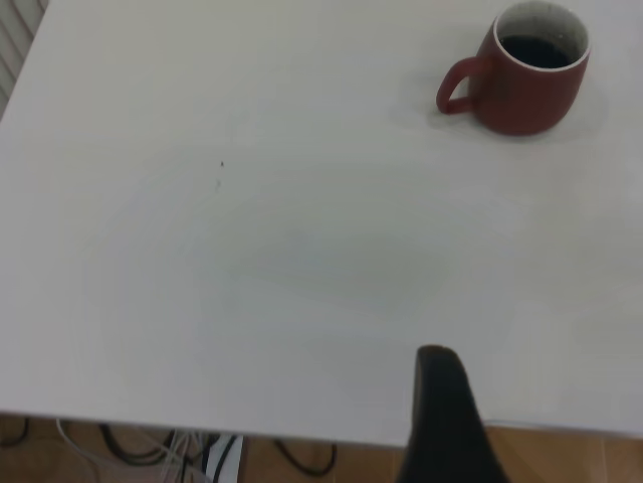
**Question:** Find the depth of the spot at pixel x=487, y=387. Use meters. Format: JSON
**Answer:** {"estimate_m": 0.477}

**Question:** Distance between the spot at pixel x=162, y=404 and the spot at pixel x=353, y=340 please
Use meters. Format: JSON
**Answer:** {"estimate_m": 0.157}

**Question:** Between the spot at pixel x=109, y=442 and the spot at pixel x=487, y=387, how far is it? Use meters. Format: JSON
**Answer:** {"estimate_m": 1.187}

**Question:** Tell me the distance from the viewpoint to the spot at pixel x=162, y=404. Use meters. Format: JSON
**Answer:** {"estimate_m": 0.481}

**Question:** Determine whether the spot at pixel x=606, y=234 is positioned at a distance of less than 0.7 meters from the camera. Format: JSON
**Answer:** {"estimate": true}

